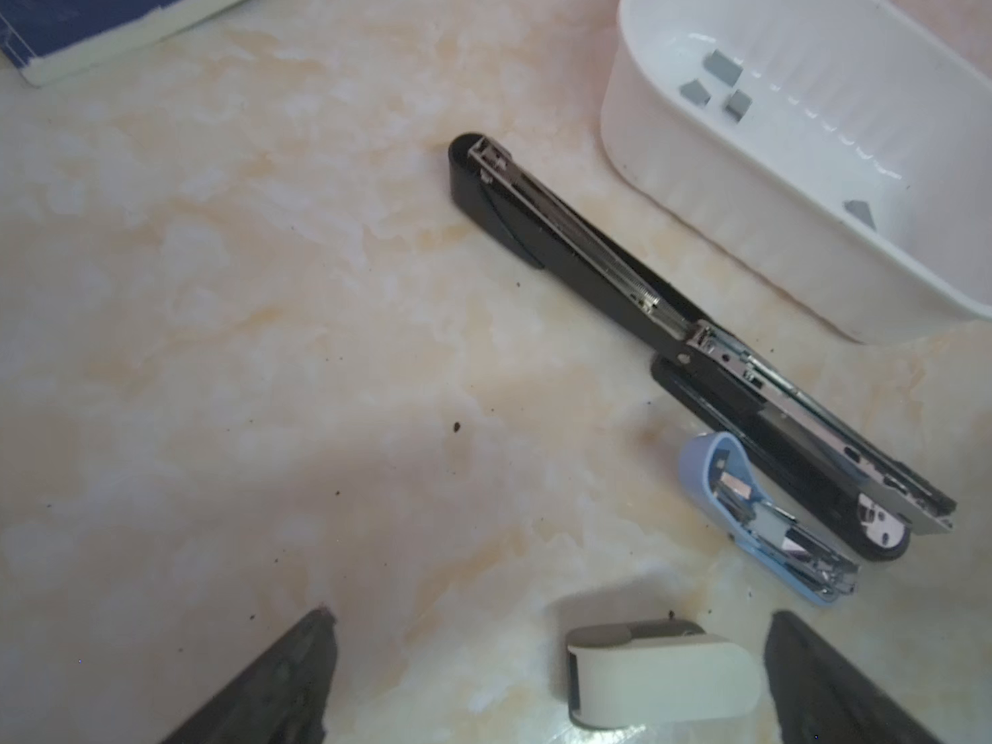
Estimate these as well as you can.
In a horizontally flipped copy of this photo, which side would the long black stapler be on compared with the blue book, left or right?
Left
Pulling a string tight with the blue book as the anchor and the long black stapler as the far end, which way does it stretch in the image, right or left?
Right
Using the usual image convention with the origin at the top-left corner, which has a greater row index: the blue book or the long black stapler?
The long black stapler
